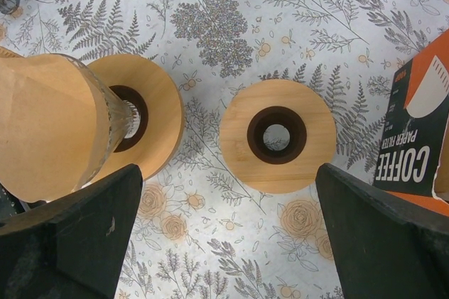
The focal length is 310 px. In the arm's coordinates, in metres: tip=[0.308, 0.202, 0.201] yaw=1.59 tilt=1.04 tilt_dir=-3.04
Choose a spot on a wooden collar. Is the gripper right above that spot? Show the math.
Wooden collar: pixel (154, 111)
Where the gripper would land: (255, 175)
Offset right in the picture ≈ -0.081 m
Offset up in the picture ≈ 0.056 m
Picture right, in the arm's axes = (cos(yaw), sin(yaw)) = (cos(1.59), sin(1.59)) = (-0.019, 1.000)
Picture up, in the arm's axes = (-sin(yaw), cos(yaw)) = (-1.000, -0.019)
Move = offset right * picture right + offset up * picture up = -0.081 * (-0.019, 1.000) + 0.056 * (-1.000, -0.019) = (-0.054, -0.082) m
Target = tip + move = (0.308, 0.202) + (-0.054, -0.082) = (0.254, 0.120) m
Distance to move = sqrt((-0.054)^2 + (-0.082)^2) = 0.098 m
Lined up (within 0.02 m)? 0.098 >= 0.02, so no
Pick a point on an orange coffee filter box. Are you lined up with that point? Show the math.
Orange coffee filter box: pixel (424, 136)
Where the gripper would land: (255, 175)
Offset right in the picture ≈ 0.132 m
Offset up in the picture ≈ 0.026 m
Picture right, in the arm's axes = (cos(yaw), sin(yaw)) = (cos(1.59), sin(1.59)) = (-0.019, 1.000)
Picture up, in the arm's axes = (-sin(yaw), cos(yaw)) = (-1.000, -0.019)
Move = offset right * picture right + offset up * picture up = 0.132 * (-0.019, 1.000) + 0.026 * (-1.000, -0.019) = (-0.029, 0.132) m
Target = tip + move = (0.308, 0.202) + (-0.029, 0.132) = (0.279, 0.334) m
Distance to move = sqrt((-0.029)^2 + 0.132^2) = 0.135 m
Lined up (within 0.02 m)? 0.135 >= 0.02, so no
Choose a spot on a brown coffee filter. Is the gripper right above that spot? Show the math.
Brown coffee filter: pixel (33, 126)
Where the gripper would land: (255, 175)
Offset right in the picture ≈ -0.134 m
Offset up in the picture ≈ 0.032 m
Picture right, in the arm's axes = (cos(yaw), sin(yaw)) = (cos(1.59), sin(1.59)) = (-0.019, 1.000)
Picture up, in the arm's axes = (-sin(yaw), cos(yaw)) = (-1.000, -0.019)
Move = offset right * picture right + offset up * picture up = -0.134 * (-0.019, 1.000) + 0.032 * (-1.000, -0.019) = (-0.029, -0.135) m
Target = tip + move = (0.308, 0.202) + (-0.029, -0.135) = (0.279, 0.067) m
Distance to move = sqrt((-0.029)^2 + (-0.135)^2) = 0.138 m
Lined up (within 0.02 m)? 0.138 >= 0.02, so no
